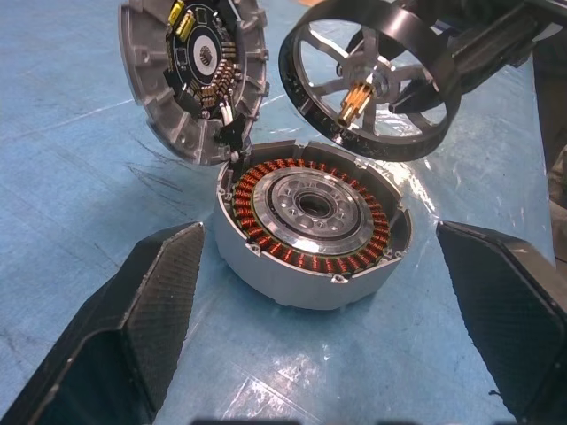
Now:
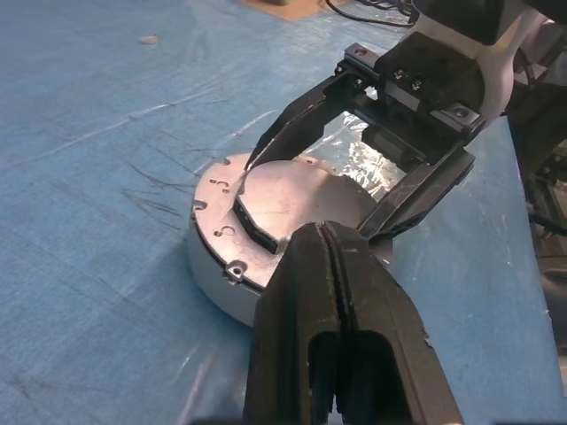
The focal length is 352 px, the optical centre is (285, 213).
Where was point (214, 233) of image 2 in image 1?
moved
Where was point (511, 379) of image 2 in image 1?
hidden
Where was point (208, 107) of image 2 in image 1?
hidden
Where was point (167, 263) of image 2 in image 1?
hidden
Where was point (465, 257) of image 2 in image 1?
hidden
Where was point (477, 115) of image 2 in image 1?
moved
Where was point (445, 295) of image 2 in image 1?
hidden
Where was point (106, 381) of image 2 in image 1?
hidden
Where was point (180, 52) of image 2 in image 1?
hidden
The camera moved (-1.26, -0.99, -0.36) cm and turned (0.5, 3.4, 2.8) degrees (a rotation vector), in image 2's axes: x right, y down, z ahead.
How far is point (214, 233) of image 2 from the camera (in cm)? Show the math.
Same point in image 1: it moved, so can't triangulate
Depth: about 14.5 cm
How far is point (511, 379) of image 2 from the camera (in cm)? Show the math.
Same point in image 1: hidden, so can't triangulate
Depth: about 17.8 cm
